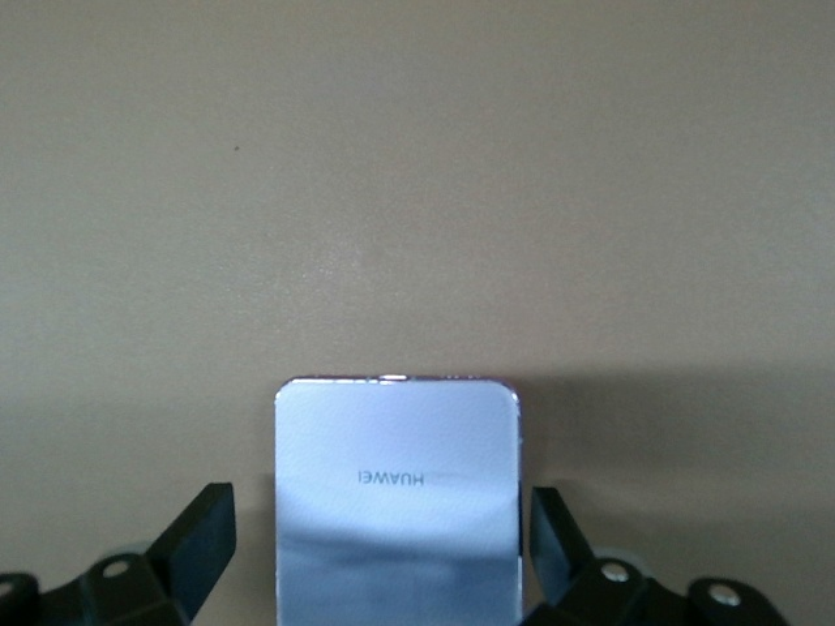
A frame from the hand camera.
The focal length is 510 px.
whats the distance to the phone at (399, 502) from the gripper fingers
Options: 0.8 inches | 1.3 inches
0.8 inches

